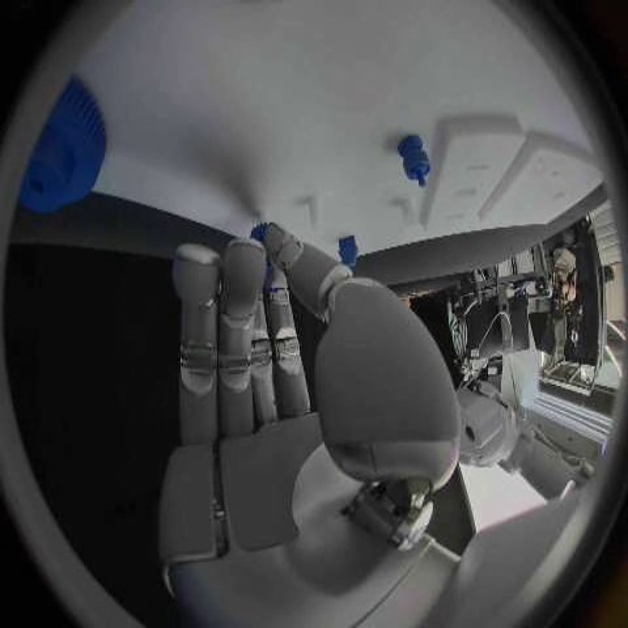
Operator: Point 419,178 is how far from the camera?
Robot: 69 millimetres
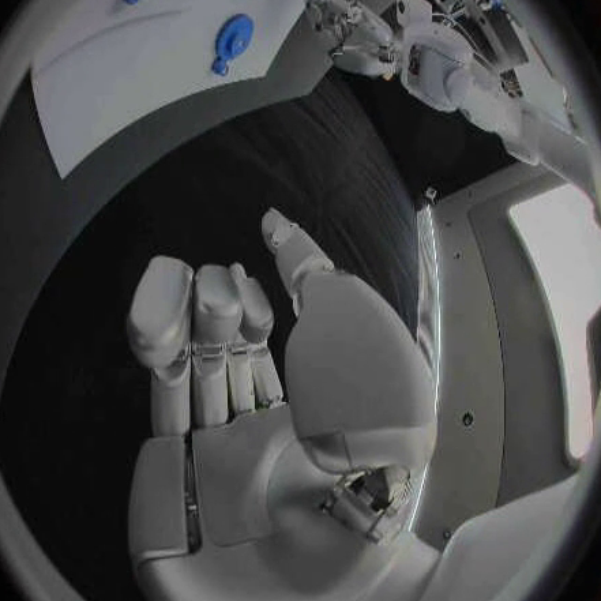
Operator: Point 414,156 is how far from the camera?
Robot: 2270 millimetres
